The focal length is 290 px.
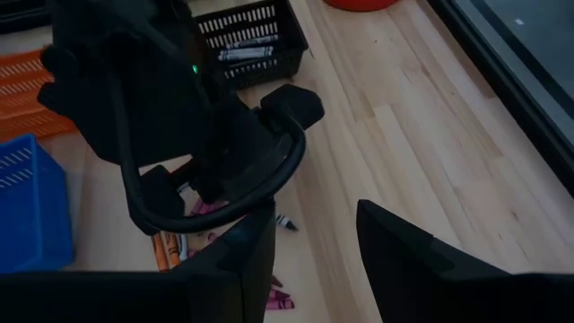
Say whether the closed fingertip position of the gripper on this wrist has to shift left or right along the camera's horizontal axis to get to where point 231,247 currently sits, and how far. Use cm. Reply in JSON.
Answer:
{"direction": "left", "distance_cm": 2.4}

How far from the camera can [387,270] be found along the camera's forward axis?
0.261ft

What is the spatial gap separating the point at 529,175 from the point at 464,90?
0.127 metres

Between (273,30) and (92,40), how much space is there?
1.151 feet

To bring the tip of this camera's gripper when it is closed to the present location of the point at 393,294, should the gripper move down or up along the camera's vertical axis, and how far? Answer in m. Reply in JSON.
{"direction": "down", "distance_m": 0.017}

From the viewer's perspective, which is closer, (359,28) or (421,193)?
(421,193)

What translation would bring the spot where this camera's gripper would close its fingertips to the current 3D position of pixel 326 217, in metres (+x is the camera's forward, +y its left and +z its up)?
(0.199, -0.027, -0.040)

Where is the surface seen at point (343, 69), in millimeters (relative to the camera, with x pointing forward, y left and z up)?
(402, -75, 128)

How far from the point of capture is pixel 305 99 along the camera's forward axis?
263 mm

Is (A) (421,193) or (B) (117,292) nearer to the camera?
(B) (117,292)

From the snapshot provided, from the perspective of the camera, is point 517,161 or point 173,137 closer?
point 173,137

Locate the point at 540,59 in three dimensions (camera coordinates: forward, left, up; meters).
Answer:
(1.469, -1.275, 0.521)

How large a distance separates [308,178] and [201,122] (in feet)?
0.666

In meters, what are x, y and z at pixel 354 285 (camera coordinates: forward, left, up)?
(0.275, -0.061, -0.117)

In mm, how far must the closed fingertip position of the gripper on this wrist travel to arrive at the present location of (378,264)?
31

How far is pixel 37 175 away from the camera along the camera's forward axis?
293 mm

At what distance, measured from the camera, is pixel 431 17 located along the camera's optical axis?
1.437ft

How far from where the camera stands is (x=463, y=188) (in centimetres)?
31.1

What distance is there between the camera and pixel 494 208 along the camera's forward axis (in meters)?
0.299

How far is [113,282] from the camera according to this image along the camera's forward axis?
35 mm

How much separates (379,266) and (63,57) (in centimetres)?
14.2

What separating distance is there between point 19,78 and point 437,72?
1.909ft

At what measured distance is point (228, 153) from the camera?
0.192 meters

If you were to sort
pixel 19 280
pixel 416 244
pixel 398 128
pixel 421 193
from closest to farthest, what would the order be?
pixel 19 280, pixel 416 244, pixel 421 193, pixel 398 128

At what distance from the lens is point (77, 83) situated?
0.123 m

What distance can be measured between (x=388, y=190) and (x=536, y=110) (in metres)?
0.197

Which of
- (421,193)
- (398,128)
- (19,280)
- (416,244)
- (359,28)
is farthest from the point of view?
(359,28)
